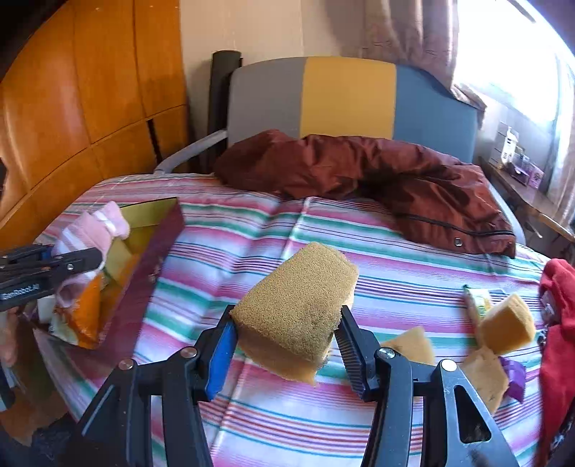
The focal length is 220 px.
The camera sees the surface at x=202, y=262 at a depth of 28.4 cm.
As for the tan sponge at x=298, y=305 and the surface at x=366, y=73, the farther away is the surface at x=366, y=73.
The camera sees the surface at x=278, y=223 at a depth of 34.2 cm.
The estimated depth of the surface at x=196, y=335 from the camera is 21.2 cm.
Of the surface at x=323, y=148 and the surface at x=327, y=108, the one farther from the camera is the surface at x=327, y=108.
From where the picture was taken, the surface at x=161, y=319 is about 22.0 cm away.
